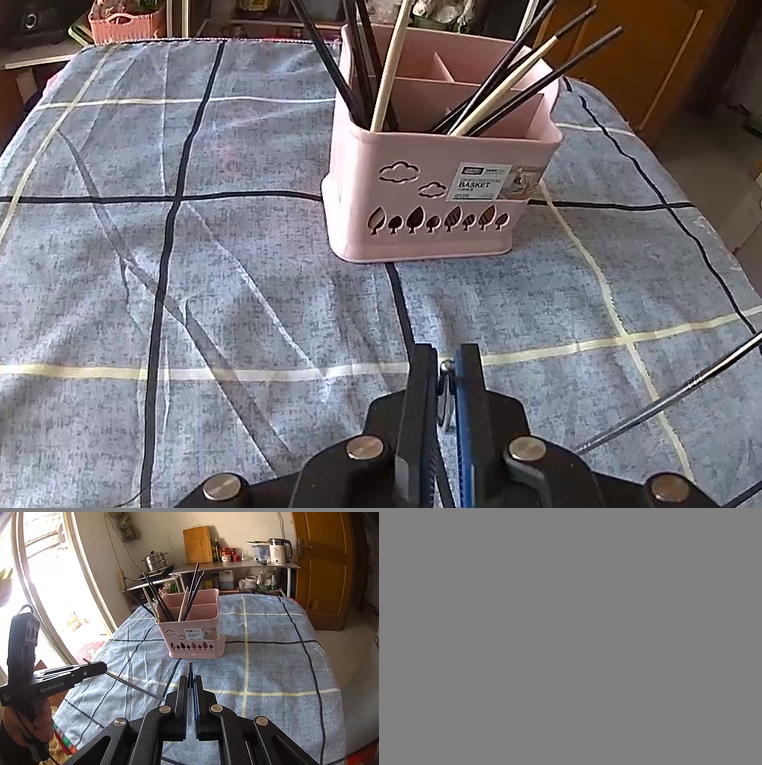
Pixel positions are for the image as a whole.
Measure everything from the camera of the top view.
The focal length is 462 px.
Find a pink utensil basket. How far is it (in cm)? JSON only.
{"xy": [444, 181], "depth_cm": 30.3}
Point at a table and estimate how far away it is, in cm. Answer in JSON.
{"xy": [79, 313], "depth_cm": 22.8}
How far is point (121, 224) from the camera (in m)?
0.284
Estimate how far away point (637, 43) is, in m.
1.550
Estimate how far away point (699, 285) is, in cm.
40.8
